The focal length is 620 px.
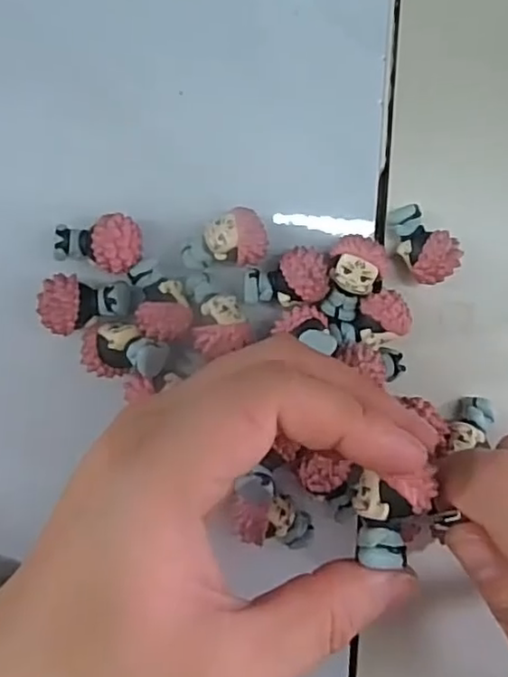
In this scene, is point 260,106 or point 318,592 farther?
point 260,106

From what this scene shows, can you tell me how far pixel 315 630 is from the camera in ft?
0.476

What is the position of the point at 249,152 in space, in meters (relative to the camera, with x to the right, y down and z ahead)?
(-0.002, -0.069, 0.219)

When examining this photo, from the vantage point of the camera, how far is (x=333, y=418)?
0.137 m

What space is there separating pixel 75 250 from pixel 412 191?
0.121m

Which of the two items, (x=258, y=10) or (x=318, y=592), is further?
(x=258, y=10)

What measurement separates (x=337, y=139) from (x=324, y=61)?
2.9 centimetres

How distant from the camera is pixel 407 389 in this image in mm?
221

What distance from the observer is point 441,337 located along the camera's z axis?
22.3cm

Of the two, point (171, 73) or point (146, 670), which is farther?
point (171, 73)

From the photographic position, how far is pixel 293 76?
0.703ft

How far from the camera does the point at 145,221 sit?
22.1cm

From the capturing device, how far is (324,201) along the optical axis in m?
0.220

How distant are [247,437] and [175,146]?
0.421ft

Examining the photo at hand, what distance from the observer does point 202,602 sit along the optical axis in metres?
0.141

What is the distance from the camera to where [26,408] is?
0.770 ft

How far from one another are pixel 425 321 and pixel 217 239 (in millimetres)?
81

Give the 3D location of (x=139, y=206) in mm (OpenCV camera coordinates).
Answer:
(-41, -49, 221)

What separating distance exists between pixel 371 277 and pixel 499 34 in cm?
10.5

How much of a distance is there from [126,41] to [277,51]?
0.055 m

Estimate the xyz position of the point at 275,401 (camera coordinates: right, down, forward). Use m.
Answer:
(0.005, 0.013, 0.135)
